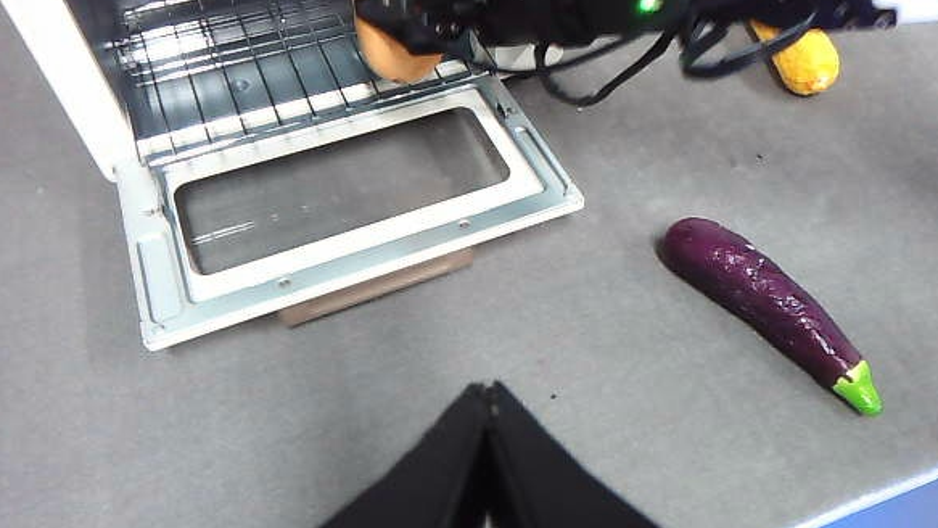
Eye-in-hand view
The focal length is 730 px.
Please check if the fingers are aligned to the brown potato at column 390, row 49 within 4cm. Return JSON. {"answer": false}
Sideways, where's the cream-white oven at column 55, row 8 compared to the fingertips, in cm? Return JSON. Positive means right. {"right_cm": -24.0}
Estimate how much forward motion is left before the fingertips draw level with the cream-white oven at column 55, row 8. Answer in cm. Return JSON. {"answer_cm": 32.6}
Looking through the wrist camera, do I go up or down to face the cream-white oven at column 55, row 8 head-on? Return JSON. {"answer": "up"}
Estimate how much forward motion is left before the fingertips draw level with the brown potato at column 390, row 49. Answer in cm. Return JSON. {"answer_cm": 41.0}
